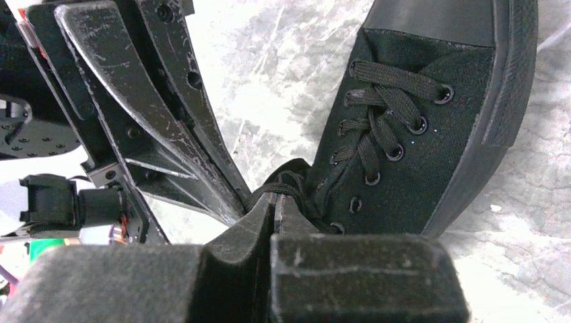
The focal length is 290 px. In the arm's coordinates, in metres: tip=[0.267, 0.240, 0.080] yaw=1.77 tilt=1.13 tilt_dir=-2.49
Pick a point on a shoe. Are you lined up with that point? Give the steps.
Shoe: at (431, 103)
Spot straight below the gripper: (354, 193)
Error right in the picture ≈ 0.065 m
Error up in the picture ≈ 0.042 m
Picture right, in the arm's axes = (cos(yaw), sin(yaw)) = (cos(1.77), sin(1.77)) = (-0.198, 0.980)
Picture up, in the arm's axes = (-sin(yaw), cos(yaw)) = (-0.980, -0.198)
Move = error right × picture right + error up × picture up = 0.065 × (-0.198, 0.980) + 0.042 × (-0.980, -0.198) = (-0.054, 0.055) m
New position = tip + move = (0.267, 0.240) + (-0.054, 0.055) = (0.213, 0.295) m
Distance to move = √((-0.054)² + 0.055²) = 0.077 m
Lined up (within 0.02 m)? 0.077 ≥ 0.02, so no
